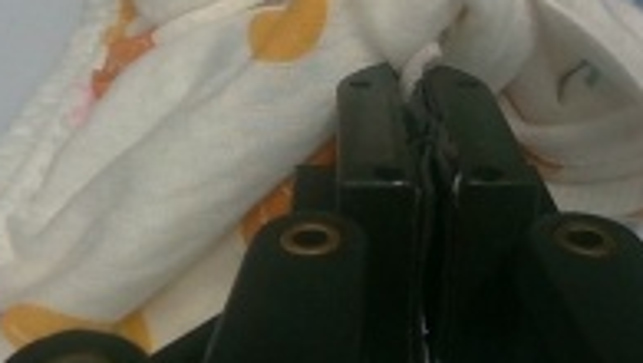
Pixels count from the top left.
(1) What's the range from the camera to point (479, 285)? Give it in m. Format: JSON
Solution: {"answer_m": 0.079}
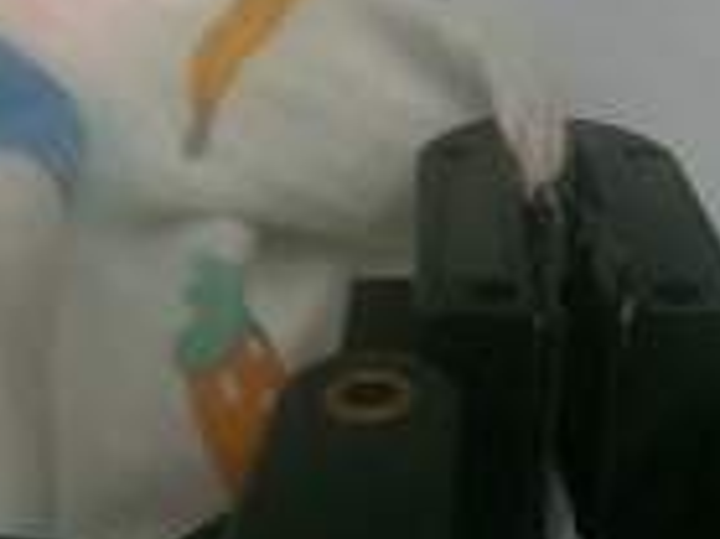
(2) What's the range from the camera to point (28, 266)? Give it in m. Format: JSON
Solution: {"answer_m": 0.104}
